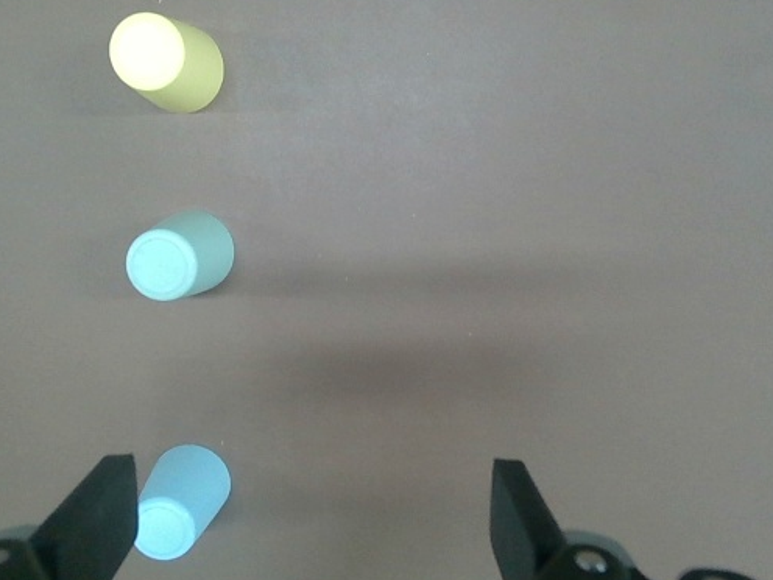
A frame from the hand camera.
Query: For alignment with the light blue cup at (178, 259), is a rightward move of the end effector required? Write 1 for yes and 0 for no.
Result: 0
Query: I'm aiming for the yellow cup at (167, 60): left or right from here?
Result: left
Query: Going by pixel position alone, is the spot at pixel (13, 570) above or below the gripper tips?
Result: below
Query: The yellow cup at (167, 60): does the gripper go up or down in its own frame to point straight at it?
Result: up
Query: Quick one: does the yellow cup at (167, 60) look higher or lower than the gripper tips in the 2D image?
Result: higher
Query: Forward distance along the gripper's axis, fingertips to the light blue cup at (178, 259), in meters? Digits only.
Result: 0.303
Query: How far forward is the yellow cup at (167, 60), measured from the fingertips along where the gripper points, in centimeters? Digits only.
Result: 30.0
